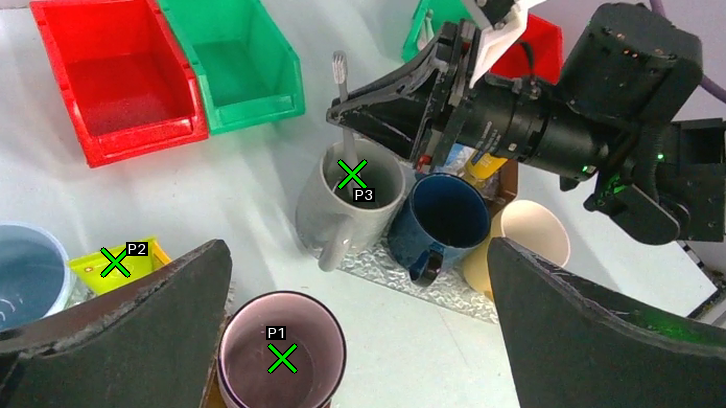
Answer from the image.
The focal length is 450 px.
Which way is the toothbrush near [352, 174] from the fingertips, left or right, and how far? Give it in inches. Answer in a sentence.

Measured left/right from the fingertips, the toothbrush near [352, 174] sits 0.3 inches left.

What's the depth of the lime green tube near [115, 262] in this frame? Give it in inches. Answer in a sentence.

The lime green tube near [115, 262] has a depth from the camera of 10.2 inches.

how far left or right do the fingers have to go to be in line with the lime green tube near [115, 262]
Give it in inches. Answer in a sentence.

To be in line with the lime green tube near [115, 262], the fingertips should slide 5.6 inches left.

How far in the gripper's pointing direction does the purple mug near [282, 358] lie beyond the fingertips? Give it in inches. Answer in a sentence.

Counting only the direction the gripper points, the purple mug near [282, 358] is ahead of the jaw tips by 2.3 inches.

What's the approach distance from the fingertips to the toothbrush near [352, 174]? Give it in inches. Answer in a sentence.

Along where the gripper points, the separation between its tips and the toothbrush near [352, 174] is 9.0 inches.

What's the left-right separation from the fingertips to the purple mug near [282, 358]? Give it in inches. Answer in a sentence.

In the left-right direction, the purple mug near [282, 358] is displaced from the claw by 2.7 inches left.

